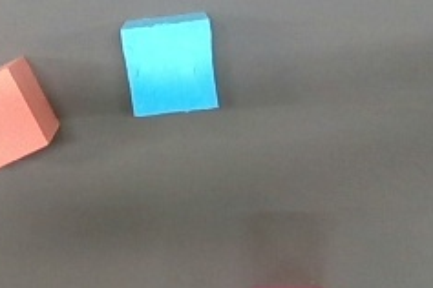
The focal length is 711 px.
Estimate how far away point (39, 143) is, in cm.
48.7
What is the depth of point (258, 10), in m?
0.524
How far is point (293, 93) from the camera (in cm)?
54.0
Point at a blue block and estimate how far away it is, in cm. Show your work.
Pixel: (167, 64)
Endpoints: (164, 16), (175, 114)
Span in the image = √((175 − 164)² + (114 − 16)²) = 99 px
Actual span ≈ 6.6 cm
Distance from the camera = focal length × actual span ÷ span in the image = 711 × 6.6 ÷ 99 = 47.4 cm
